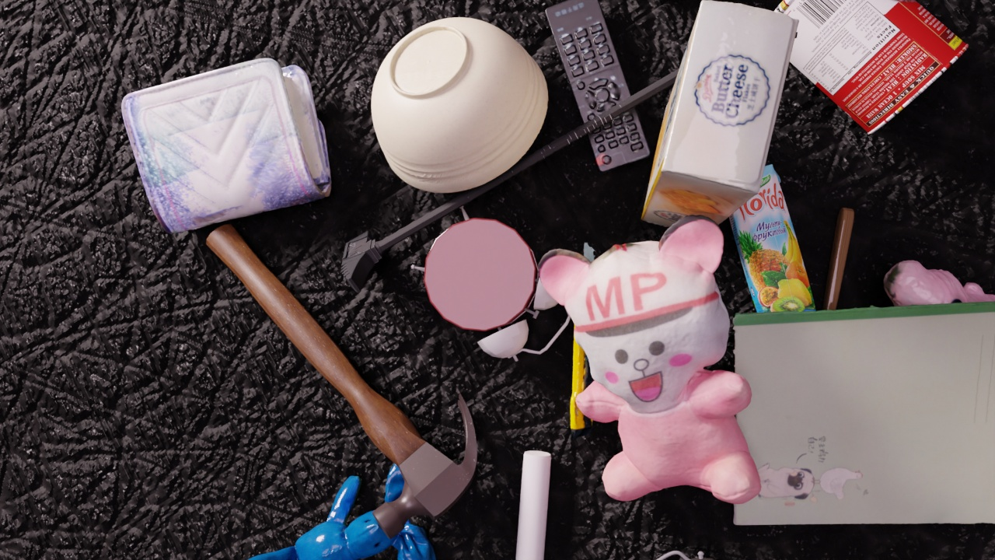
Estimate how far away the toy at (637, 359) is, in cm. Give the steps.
Edge pixels: (673, 225), (743, 503)
Physical size ≈ 21.4 cm
Apparent size = √((743 − 673)² + (503 − 225)²) = 287 px
Focal length ≈ 710 px
Distance = focal length × physical size / apparent size = 710 × 21.4 / 287 = 52.9 cm
